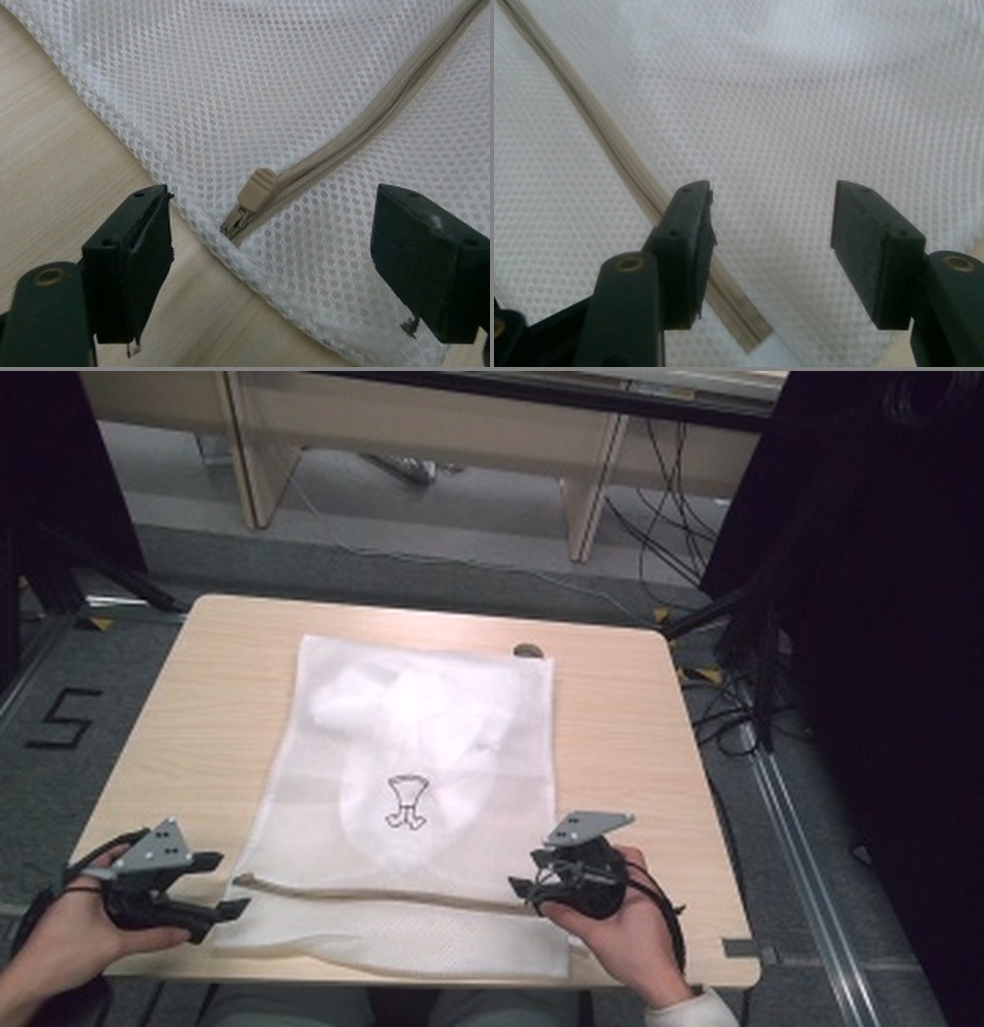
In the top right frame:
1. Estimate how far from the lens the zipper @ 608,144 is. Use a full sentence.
Along the camera's viewing axis, the zipper @ 608,144 is 0.188 m out.
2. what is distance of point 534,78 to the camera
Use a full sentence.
The image puts point 534,78 at a depth of 0.209 m.
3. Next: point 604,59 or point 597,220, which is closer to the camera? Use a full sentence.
In the depth comparison of point 604,59 and point 597,220, the closer one is point 597,220.
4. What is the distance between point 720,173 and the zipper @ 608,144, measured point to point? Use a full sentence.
The zipper @ 608,144 lies at a distance from point 720,173 of about 0.066 m.
